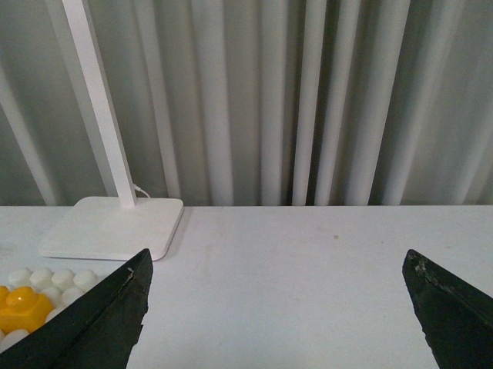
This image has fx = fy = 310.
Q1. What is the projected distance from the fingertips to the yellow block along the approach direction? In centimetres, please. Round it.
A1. 15 cm

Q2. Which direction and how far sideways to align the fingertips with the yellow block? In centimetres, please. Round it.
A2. 26 cm left

